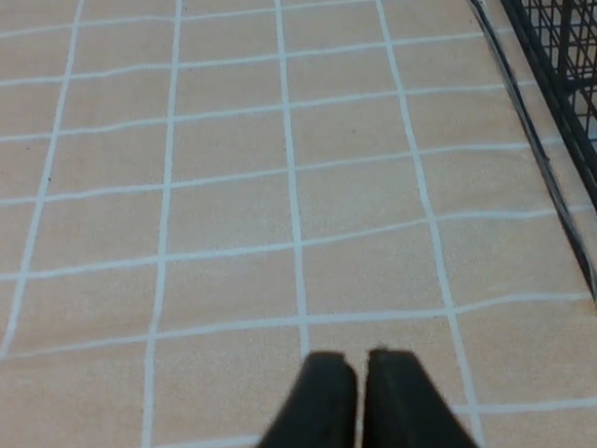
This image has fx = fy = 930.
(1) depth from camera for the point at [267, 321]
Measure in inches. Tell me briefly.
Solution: The range from the camera to the point at [267, 321] is 12.0 inches.
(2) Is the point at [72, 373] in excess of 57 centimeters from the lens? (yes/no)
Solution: no
